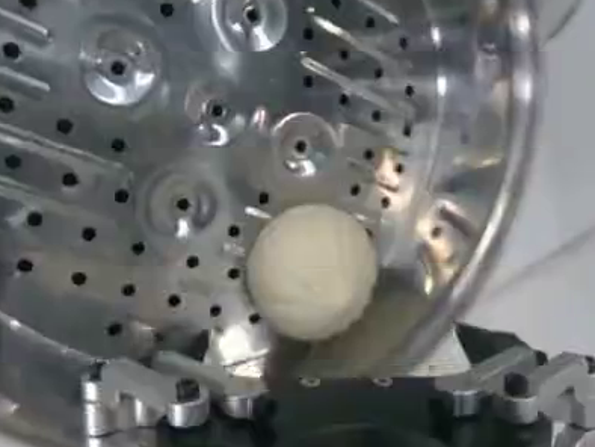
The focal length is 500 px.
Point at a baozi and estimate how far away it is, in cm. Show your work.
Pixel: (311, 271)
Edge pixels: (311, 204), (311, 340)
Size in pixels = 340 − 204 = 136 px
True size ≈ 7.4 cm
Depth = focal length × true size / size in pixels = 500 × 7.4 / 136 = 27.2 cm
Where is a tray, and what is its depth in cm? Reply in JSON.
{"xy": [95, 97], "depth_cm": 23.4}
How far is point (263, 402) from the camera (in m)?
0.128
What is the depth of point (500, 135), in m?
0.270
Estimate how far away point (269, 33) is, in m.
0.261
